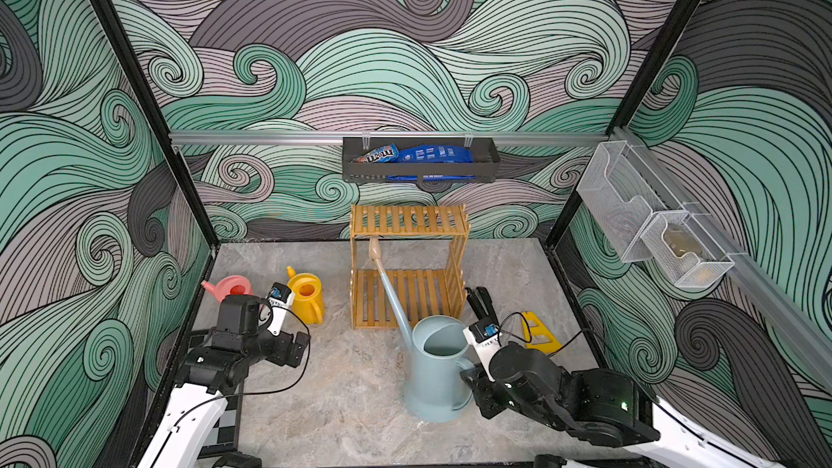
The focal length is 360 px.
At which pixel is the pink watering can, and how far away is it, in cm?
(233, 284), 96.9 cm
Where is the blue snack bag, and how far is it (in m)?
(435, 152), 0.934 m
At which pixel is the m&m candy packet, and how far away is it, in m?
(389, 153), 0.932 m
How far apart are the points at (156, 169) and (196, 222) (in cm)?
24.5
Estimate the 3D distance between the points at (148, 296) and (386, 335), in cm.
63.5
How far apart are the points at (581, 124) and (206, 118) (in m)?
1.00
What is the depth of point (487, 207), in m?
1.18
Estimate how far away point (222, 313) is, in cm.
55.5
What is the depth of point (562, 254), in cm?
122.8
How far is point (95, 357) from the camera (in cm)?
73.9
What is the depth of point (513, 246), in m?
1.23
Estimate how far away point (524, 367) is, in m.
0.44
